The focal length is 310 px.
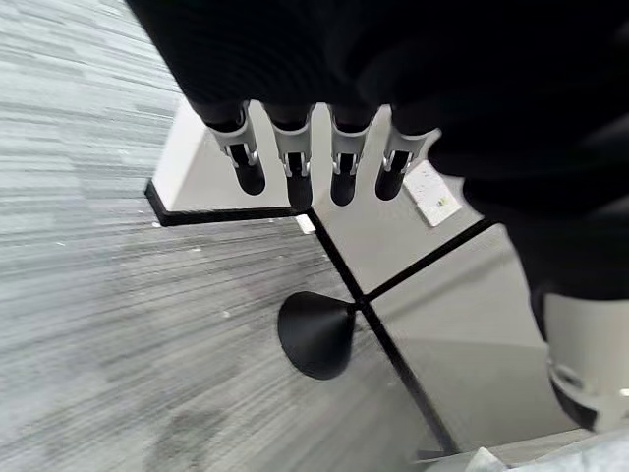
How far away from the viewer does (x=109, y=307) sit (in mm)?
565

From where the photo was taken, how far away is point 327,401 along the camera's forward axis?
75.7 centimetres

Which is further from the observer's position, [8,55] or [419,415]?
[419,415]

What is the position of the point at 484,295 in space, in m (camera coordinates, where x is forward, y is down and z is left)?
(0.839, 0.114, -0.441)

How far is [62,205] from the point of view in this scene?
601mm

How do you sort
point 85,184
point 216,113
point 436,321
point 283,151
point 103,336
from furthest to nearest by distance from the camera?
point 436,321 → point 85,184 → point 103,336 → point 283,151 → point 216,113

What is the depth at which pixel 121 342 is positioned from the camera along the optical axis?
0.548 meters

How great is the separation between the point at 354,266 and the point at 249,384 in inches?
20.77

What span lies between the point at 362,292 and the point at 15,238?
0.855m

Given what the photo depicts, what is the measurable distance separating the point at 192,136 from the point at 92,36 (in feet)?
2.111

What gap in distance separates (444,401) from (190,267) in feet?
2.745

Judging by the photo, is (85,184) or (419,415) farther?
(419,415)

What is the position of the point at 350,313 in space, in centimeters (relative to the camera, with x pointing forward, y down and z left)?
(73.0, 14.2, -6.8)

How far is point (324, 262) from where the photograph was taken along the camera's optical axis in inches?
40.80

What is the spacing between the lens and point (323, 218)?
3.547ft

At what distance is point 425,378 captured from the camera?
3.192 ft

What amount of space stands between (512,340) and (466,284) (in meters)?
0.183

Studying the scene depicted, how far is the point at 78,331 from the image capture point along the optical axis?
51.5cm

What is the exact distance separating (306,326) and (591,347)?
2.346 feet

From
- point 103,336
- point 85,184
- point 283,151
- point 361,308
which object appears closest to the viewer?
point 283,151

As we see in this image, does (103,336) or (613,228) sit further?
(103,336)

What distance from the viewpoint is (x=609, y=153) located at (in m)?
0.053

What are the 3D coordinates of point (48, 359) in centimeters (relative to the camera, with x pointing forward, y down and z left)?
(47.3, 16.3, 42.0)
